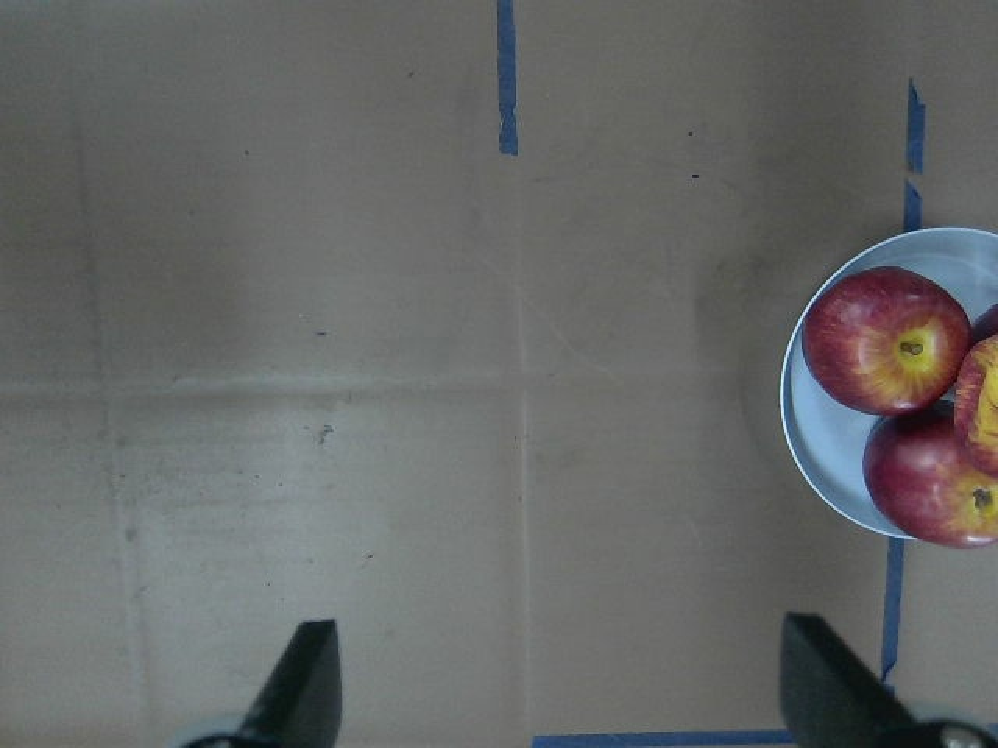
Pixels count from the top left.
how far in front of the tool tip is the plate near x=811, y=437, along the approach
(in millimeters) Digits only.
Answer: 270
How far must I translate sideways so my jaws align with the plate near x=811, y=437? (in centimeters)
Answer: right: 17.1
